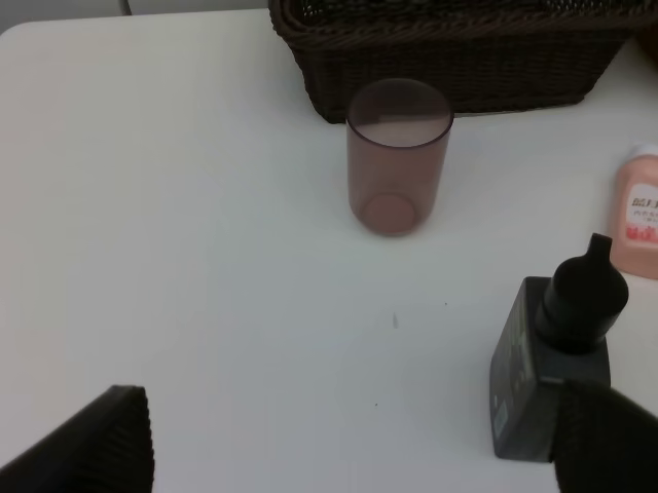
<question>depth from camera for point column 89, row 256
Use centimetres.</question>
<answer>43.3</answer>
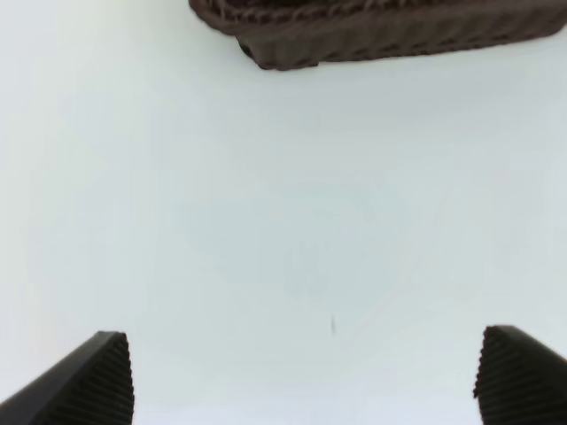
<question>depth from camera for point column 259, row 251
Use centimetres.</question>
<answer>37.6</answer>
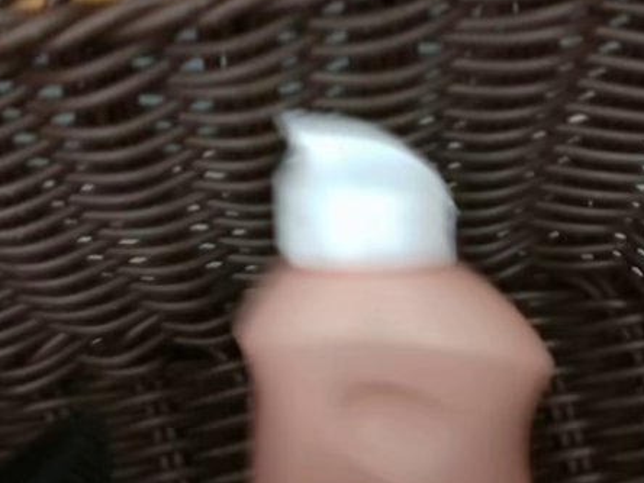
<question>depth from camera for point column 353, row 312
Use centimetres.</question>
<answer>14.7</answer>
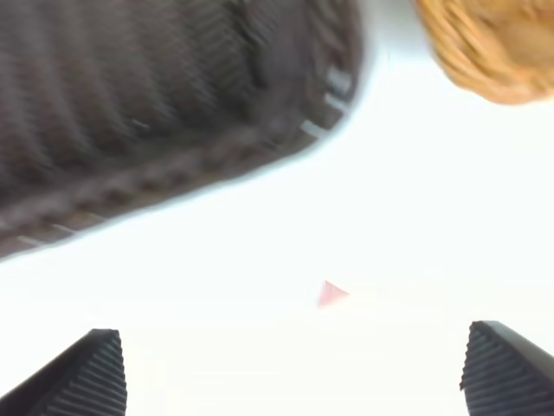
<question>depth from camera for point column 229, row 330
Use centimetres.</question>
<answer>26.5</answer>
